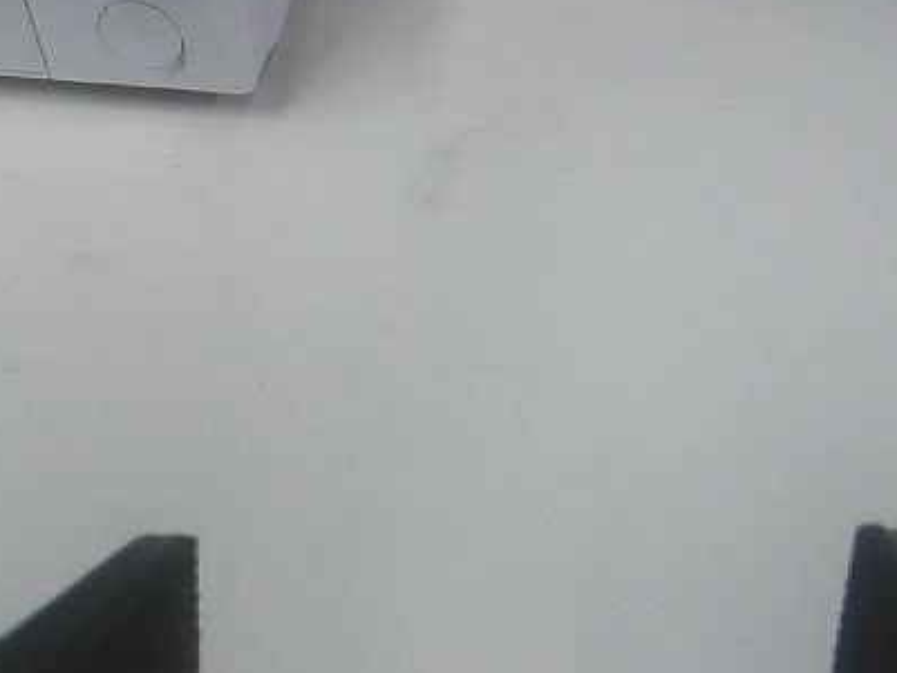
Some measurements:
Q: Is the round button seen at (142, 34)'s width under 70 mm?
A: Yes
